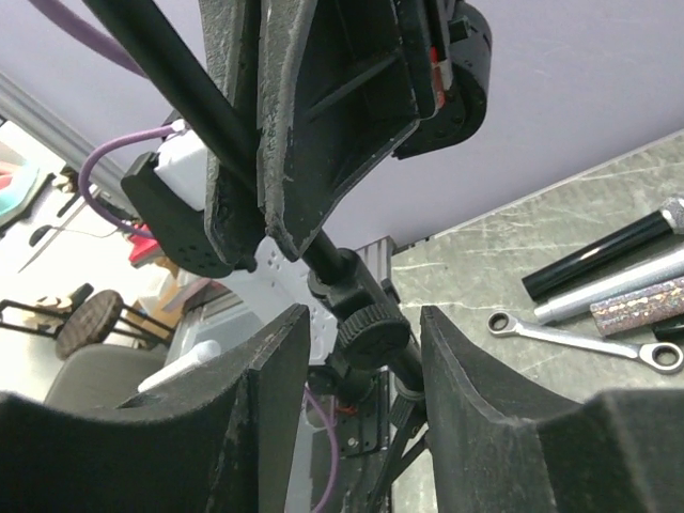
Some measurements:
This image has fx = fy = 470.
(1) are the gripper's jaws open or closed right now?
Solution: the gripper is open, with a clear gap between its two fingers.
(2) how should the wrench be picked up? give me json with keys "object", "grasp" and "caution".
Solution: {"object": "wrench", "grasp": "pinch across the middle of the flat handle", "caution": "avoid bumping the cylinders lying next to it"}
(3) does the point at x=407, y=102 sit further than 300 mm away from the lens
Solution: Nope.
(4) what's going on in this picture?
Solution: a gripper with two black ribbed fingers is reaching toward a knob on a black stand, with a wrench and some microphone-like cylinders lying on a grey marbled surface and a cluttered room off to the left.
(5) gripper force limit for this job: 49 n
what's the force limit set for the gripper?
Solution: 49 n
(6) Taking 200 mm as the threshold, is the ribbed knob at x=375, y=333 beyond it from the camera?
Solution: Nope.
